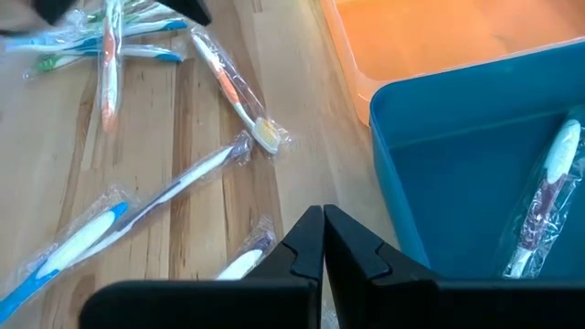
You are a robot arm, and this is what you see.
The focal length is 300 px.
**How far into the scene is the blue tray at (x=439, y=183), counting from the camera?
A: 66.8 centimetres B: 21.4 centimetres C: 37.8 centimetres D: 117.9 centimetres**
B

**Looking at this photo, is the spot at pixel (x=82, y=52) farther from the camera than the spot at pixel (x=516, y=273)?
A: No B: Yes**
B

**Of the two, the spot at pixel (x=371, y=95) and the spot at pixel (x=328, y=142), which one is farther back?
A: the spot at pixel (x=328, y=142) B: the spot at pixel (x=371, y=95)**
A

**Can you tell how far the spot at pixel (x=256, y=314) is from the camera?
A: 0.7 centimetres B: 1.6 centimetres C: 7.8 centimetres D: 3.5 centimetres**
D

**In this picture, how far from the camera is the spot at pixel (x=268, y=222)?
A: 5.3 centimetres B: 21.8 centimetres C: 10.8 centimetres**
B

**Measure how far the blue tray at (x=439, y=183) and the spot at pixel (x=90, y=254) are from each other.
A: 26.2 centimetres B: 38.2 centimetres C: 18.0 centimetres**
A

